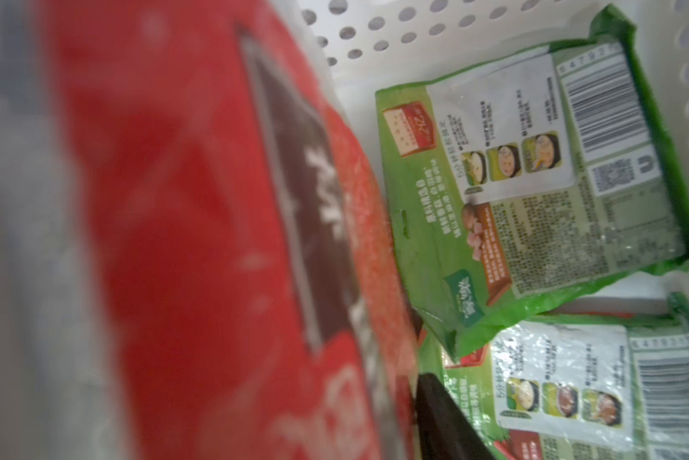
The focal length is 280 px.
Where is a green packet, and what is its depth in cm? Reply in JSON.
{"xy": [539, 200], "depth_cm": 13.1}
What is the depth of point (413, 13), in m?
0.126
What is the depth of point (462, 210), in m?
0.138
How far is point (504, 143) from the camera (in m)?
0.133
